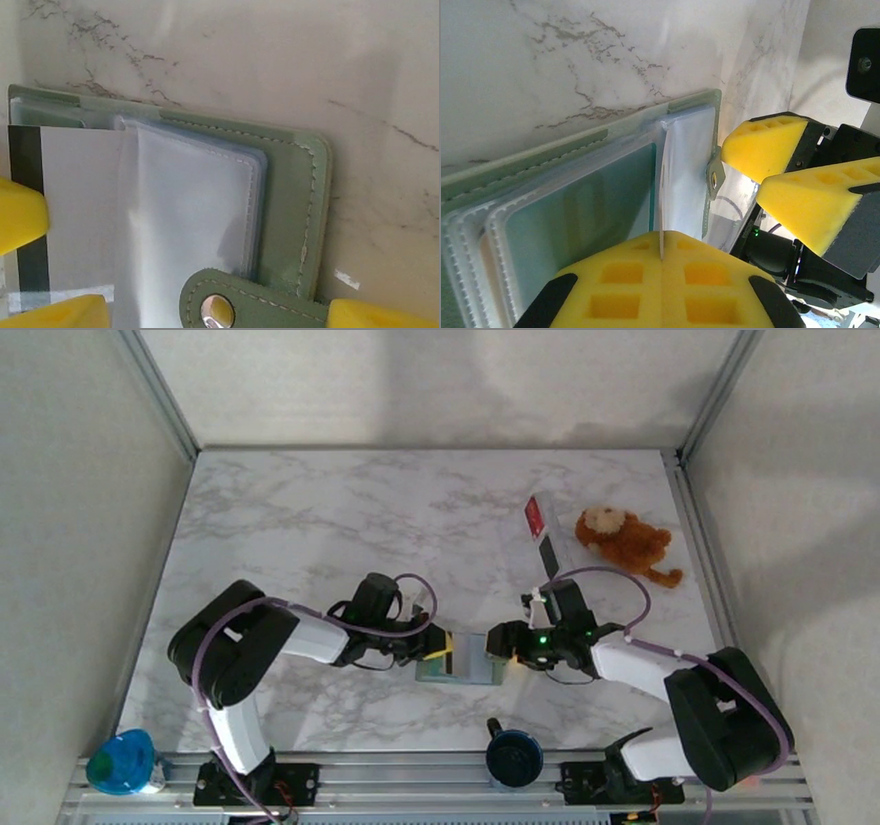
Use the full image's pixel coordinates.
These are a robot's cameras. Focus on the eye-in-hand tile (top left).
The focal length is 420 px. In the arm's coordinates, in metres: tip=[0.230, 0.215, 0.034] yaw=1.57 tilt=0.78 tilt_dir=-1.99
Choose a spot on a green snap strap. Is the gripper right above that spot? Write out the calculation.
Green snap strap: at (249, 318)
Going straight down, the gripper lands at: (251, 299)
Offset right in the image ≈ -0.001 m
Offset up in the image ≈ -0.005 m
Image right, in the arm's axes = (cos(yaw), sin(yaw)) = (cos(1.57), sin(1.57)) = (0.001, 1.000)
Image up, in the arm's axes = (-sin(yaw), cos(yaw)) = (-1.000, 0.001)
Move = offset right · image right + offset up · image up = -0.001 · (0.001, 1.000) + (-0.005) · (-1.000, 0.001) = (0.005, -0.001) m
Goal = tip + move = (0.230, 0.215) + (0.005, -0.001) = (0.235, 0.214) m
Length of the move = √(0.005² + (-0.001)²) = 0.005 m
Lined up (within 0.02 m)? 0.005 < 0.02, so yes
